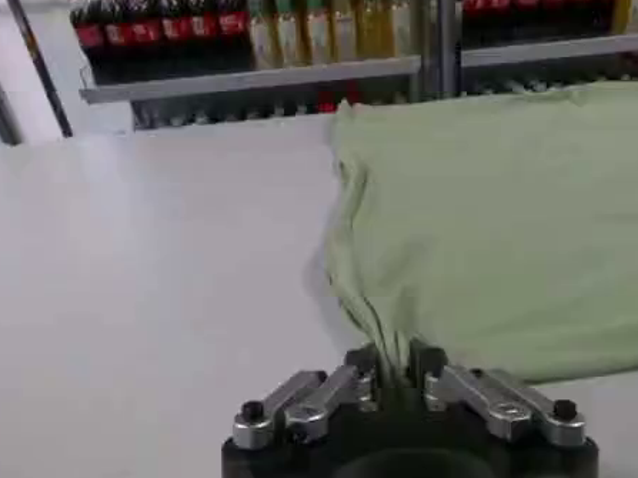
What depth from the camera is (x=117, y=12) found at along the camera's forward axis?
115.6 cm

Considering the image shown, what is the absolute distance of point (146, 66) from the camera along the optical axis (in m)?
1.23

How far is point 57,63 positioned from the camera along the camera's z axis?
1.34 metres

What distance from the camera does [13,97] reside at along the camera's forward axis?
1943 mm

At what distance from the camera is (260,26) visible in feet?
3.82

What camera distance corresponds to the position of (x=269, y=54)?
1.19m

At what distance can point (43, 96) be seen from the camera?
1.94m
